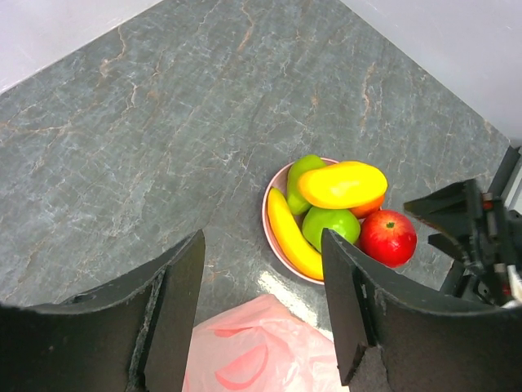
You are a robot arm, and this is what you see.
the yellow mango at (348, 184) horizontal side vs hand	right
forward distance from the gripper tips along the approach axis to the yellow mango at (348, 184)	0.188 m
